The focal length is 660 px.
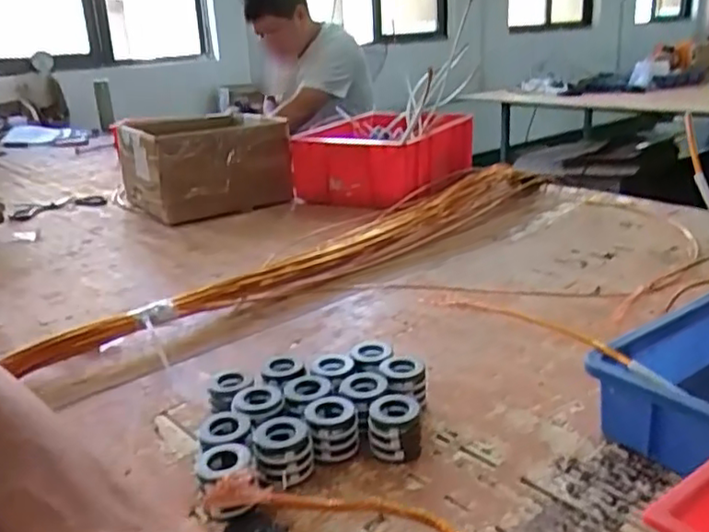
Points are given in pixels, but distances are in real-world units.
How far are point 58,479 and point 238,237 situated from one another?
113.9cm

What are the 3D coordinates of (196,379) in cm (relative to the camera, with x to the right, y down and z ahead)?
(-18.3, 13.2, 76.1)

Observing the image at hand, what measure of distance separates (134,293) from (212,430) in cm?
55.3

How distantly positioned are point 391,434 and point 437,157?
3.336ft

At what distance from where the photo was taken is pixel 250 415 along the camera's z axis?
0.617 metres

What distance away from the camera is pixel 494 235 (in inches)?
51.79

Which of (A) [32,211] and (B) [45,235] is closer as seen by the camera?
(B) [45,235]

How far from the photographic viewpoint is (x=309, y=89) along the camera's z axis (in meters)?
2.428

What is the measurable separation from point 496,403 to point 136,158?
45.65 inches

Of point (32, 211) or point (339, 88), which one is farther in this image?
point (339, 88)

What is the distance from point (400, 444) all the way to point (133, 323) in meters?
0.429

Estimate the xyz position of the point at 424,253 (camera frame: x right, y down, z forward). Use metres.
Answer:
(0.127, -0.023, 1.193)

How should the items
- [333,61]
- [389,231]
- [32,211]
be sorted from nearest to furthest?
1. [389,231]
2. [32,211]
3. [333,61]

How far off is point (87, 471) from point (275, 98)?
96.38 inches

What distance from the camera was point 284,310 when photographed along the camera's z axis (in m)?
0.984

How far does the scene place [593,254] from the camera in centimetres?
111.6

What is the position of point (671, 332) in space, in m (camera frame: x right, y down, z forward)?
(0.324, 0.068, 0.671)

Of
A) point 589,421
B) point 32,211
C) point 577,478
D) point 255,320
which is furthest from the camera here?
point 32,211

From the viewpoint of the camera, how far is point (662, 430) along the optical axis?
546 mm

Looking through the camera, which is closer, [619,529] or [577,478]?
[619,529]

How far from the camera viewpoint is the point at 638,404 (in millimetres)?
564

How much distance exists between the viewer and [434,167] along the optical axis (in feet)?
4.961

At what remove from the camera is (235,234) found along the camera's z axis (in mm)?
1369
